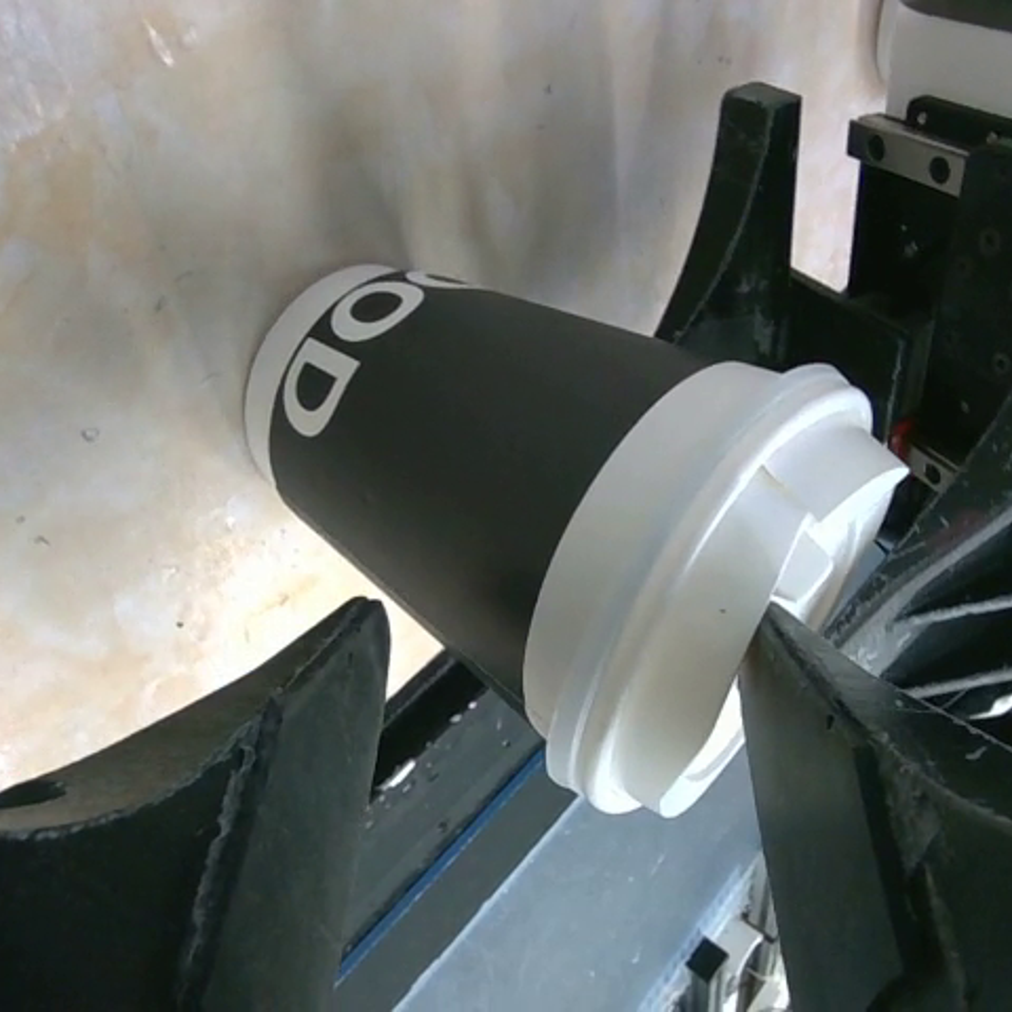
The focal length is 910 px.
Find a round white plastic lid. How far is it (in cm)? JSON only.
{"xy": [726, 517], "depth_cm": 13.8}
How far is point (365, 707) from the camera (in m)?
0.14
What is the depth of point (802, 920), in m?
0.11
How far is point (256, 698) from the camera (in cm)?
10.1
